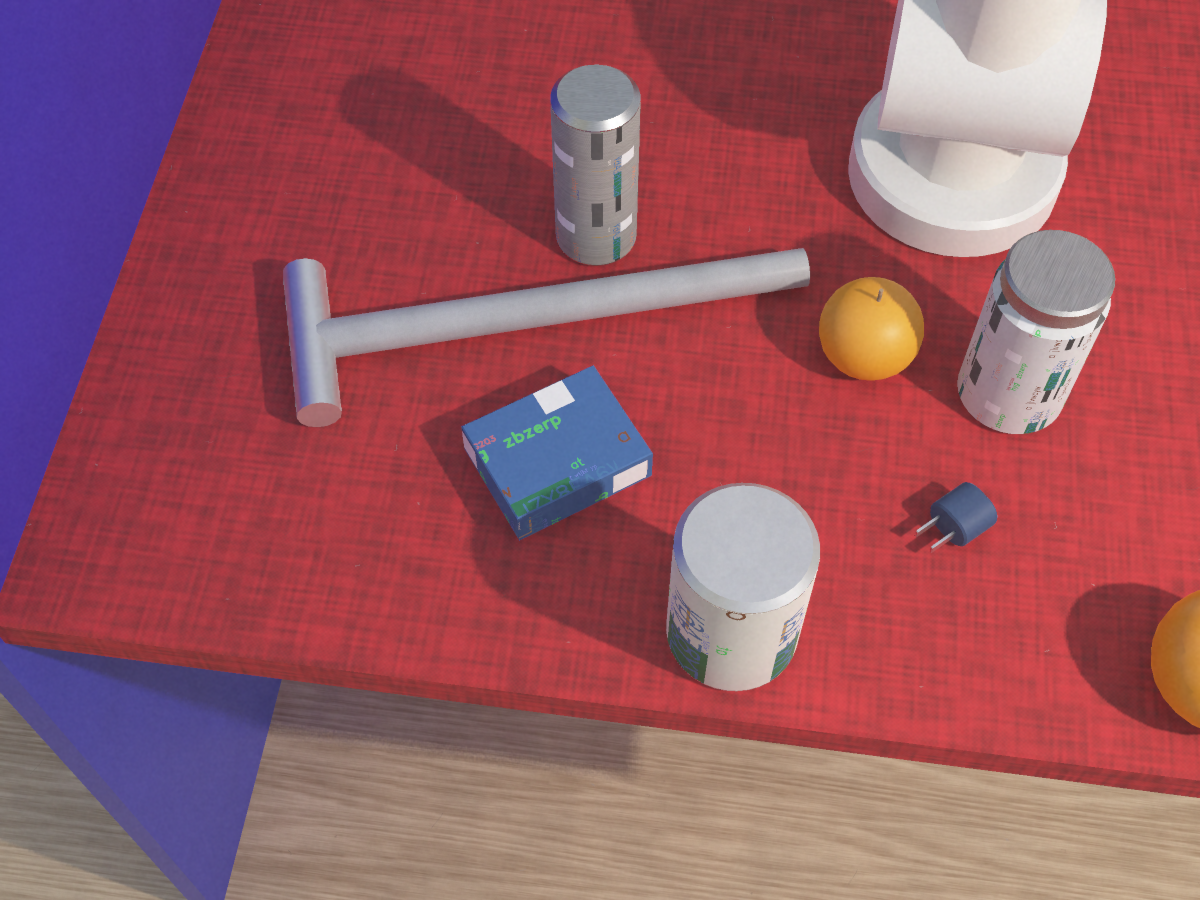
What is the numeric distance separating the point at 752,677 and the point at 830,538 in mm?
111

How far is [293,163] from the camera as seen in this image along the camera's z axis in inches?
40.91

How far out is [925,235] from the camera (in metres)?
0.982

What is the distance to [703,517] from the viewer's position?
77.3cm

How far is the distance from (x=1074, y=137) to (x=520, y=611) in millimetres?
431

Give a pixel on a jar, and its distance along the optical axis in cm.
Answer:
(1035, 331), 83.7 cm

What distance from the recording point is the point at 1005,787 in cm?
145.3

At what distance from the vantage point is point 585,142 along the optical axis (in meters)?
0.889

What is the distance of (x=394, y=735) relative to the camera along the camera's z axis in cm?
148.1

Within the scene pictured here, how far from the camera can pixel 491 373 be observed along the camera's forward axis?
3.119 ft

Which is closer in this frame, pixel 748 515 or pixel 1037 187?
pixel 748 515

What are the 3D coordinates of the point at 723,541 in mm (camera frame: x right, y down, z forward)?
(62, 46, 766)

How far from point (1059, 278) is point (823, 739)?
284mm

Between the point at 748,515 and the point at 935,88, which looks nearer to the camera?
the point at 748,515

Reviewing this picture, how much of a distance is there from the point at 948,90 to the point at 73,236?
529mm

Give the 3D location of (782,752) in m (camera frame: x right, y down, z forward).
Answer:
(0.176, 0.292, 1.471)

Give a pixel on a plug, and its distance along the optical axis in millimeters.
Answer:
[961,515], 871 millimeters

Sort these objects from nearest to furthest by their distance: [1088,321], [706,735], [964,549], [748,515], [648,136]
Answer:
[748,515] → [1088,321] → [964,549] → [648,136] → [706,735]

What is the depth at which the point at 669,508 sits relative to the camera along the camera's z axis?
2.957 feet
